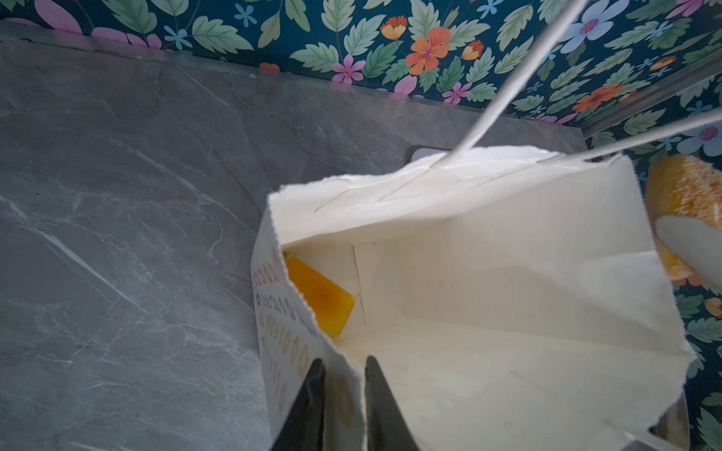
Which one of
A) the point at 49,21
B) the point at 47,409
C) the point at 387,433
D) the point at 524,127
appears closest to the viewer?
the point at 387,433

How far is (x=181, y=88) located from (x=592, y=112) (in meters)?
0.92

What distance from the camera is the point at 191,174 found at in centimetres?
32.1

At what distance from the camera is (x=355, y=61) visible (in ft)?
1.39

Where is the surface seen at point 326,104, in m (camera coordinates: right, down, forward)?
(-0.033, -0.191, 0.418)

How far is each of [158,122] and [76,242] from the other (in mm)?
159

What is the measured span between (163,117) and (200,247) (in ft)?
0.56

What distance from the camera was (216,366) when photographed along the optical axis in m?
0.28

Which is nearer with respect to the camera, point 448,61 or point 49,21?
point 49,21

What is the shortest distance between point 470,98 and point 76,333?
0.72 metres

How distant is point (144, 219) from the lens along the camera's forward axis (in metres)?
0.29

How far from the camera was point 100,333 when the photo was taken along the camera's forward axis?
10.12 inches

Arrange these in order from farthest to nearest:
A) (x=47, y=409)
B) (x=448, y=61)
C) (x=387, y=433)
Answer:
(x=448, y=61), (x=47, y=409), (x=387, y=433)

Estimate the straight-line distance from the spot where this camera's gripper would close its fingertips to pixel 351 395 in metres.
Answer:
0.02

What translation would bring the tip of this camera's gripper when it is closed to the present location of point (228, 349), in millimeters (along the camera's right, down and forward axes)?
(-135, 80, 197)

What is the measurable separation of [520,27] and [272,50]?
1.308 ft

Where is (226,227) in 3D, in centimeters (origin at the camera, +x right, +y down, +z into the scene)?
(-15.2, 0.0, 32.1)

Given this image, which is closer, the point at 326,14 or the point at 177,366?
the point at 177,366

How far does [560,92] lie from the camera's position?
0.56m

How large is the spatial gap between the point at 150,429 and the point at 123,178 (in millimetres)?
256

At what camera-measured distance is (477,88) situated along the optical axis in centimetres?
52.2

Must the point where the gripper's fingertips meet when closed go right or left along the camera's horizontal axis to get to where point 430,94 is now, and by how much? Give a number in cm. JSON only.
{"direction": "right", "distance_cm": 17.5}

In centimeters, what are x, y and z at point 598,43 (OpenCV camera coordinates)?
(45.4, -31.1, 45.4)

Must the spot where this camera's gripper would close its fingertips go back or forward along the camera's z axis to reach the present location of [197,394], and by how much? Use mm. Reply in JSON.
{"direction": "forward", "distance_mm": 178}

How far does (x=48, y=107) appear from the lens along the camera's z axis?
28.6 cm

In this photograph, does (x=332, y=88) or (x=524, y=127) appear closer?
(x=332, y=88)

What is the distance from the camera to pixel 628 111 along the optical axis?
627 millimetres
